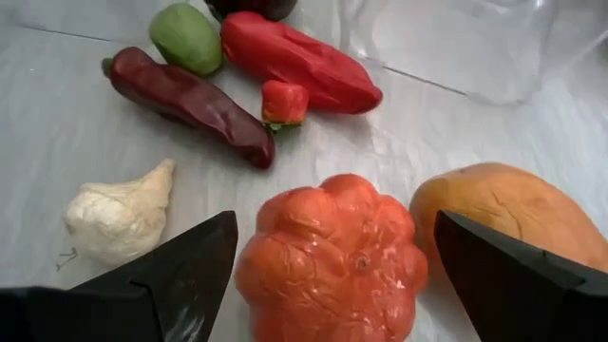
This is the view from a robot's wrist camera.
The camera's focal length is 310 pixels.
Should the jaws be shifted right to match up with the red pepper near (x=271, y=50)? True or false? False
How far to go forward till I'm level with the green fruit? 0.123 m
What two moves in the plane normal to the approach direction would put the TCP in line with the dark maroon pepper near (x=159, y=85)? Left by 0.101 m, then up by 0.039 m
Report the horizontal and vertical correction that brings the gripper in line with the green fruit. Left by 0.091 m, then up by 0.068 m
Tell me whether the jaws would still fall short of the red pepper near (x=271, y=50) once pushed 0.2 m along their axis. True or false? False
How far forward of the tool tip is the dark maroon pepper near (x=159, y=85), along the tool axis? 0.098 m
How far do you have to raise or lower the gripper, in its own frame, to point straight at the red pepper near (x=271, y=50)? Up by 0.059 m
